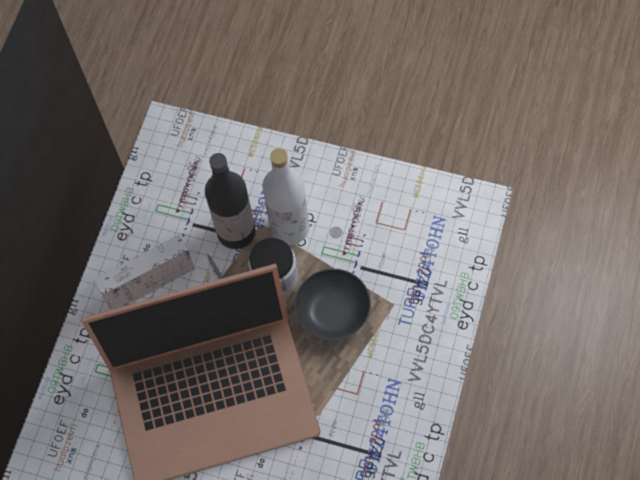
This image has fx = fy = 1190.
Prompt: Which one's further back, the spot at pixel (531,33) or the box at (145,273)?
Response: The spot at pixel (531,33) is deeper.

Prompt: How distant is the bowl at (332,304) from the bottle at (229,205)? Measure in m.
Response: Roughly 0.29 meters in a straight line.

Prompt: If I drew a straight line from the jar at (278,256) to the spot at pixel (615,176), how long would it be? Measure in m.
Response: I'd say 1.19 meters.

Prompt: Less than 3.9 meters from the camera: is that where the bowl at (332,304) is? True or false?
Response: True.

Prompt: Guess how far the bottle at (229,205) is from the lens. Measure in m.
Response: 2.11 meters, roughly.

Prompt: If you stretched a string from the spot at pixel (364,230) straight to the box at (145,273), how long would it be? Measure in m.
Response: My estimate is 0.43 meters.

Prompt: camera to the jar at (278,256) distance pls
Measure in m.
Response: The camera is 2.16 meters from the jar at (278,256).

